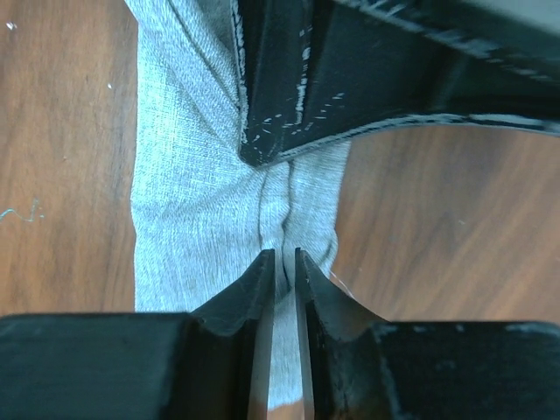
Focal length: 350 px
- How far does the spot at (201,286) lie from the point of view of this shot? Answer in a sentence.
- The spot at (201,286) sits about 6.2 in away.
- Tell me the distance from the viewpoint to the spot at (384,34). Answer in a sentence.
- The spot at (384,34) sits about 3.5 in away.
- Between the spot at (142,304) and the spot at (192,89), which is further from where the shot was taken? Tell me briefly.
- The spot at (142,304).
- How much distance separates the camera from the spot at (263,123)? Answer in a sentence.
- The camera is 5.1 in from the spot at (263,123).
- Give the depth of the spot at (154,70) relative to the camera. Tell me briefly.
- Approximately 5.4 in.
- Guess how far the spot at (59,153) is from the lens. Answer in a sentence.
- The spot at (59,153) sits about 6.4 in away.
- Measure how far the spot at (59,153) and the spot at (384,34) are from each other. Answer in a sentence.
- That's roughly 6.1 in.
